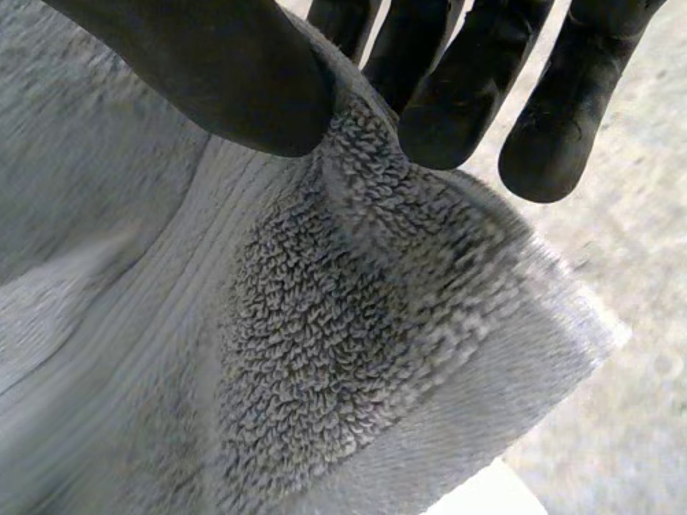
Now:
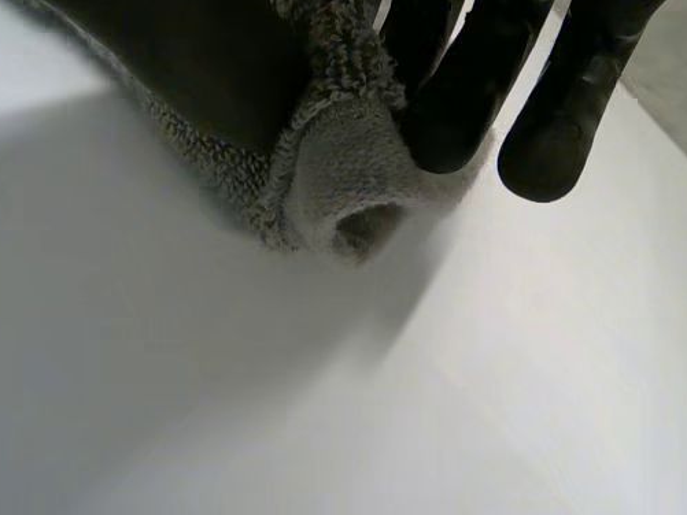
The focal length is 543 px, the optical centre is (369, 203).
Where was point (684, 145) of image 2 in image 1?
[517, 473]
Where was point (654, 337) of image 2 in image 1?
out of view
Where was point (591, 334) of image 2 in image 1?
out of view
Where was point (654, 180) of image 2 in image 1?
out of view
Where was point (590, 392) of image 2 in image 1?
out of view
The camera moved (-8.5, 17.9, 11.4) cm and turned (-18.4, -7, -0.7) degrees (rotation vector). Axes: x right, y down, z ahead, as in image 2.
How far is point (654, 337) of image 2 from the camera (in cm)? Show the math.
Same point in image 1: out of view, so can't triangulate
Estimated depth ≈ 26.3 cm
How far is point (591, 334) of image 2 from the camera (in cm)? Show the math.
Same point in image 1: out of view, so can't triangulate
Estimated depth ≈ 21.9 cm
